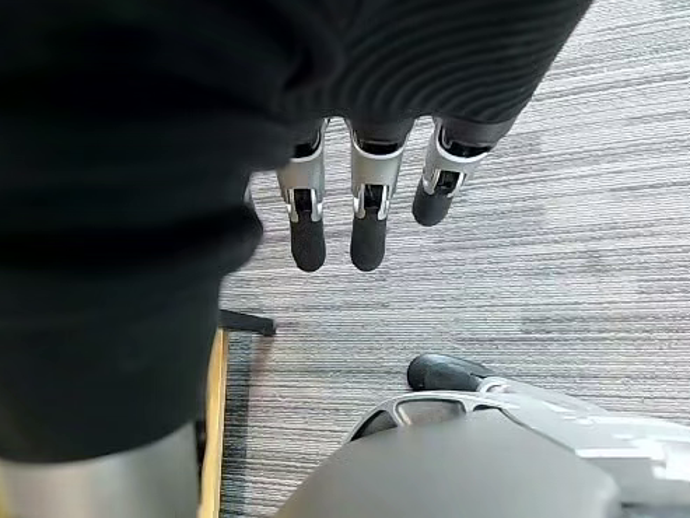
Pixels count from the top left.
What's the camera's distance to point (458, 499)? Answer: Roughly 7.5 centimeters from the viewpoint.
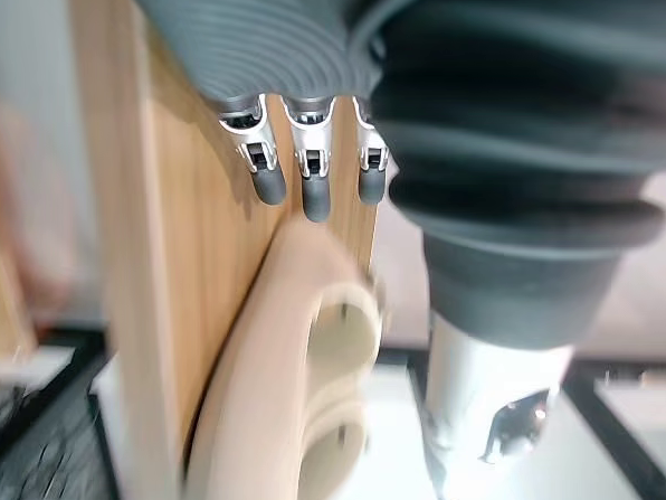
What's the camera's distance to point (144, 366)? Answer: Roughly 7.8 centimeters from the viewpoint.
